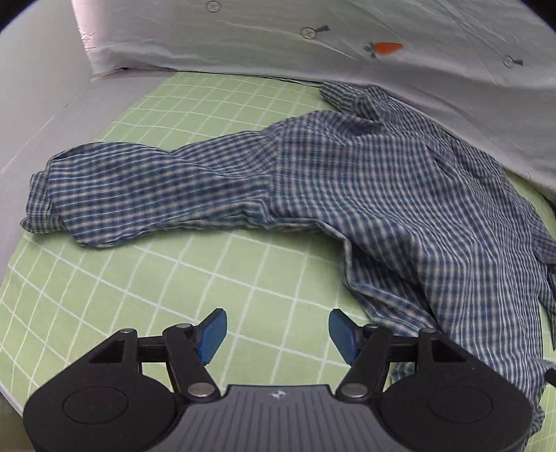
the spot at x=325, y=217 camera distance (cm): 29.2
estimated depth of the spot at x=242, y=64 (cm): 37.7
straight-line distance the spot at x=189, y=283 to the spot at x=404, y=295 (cm): 24.8
nearest to cam (the spot at x=455, y=150|the spot at x=404, y=295): spot at x=404, y=295
distance camera to the spot at x=230, y=295 (cm): 28.5
far object the spot at x=197, y=104 vs the spot at x=189, y=283: spot at x=197, y=104
true distance the spot at x=325, y=217 to the spot at x=455, y=150 (cm): 36.5
